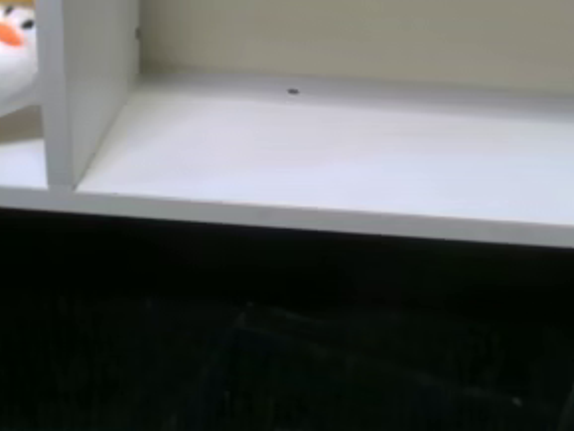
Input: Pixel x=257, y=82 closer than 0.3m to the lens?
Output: No
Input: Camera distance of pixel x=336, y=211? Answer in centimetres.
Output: Around 31.0cm
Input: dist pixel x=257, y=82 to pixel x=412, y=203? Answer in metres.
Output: Around 0.180m
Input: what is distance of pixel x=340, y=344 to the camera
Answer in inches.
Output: Around 14.0in
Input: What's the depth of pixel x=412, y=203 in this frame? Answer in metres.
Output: Around 0.326m
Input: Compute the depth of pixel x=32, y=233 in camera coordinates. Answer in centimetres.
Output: Around 42.1cm
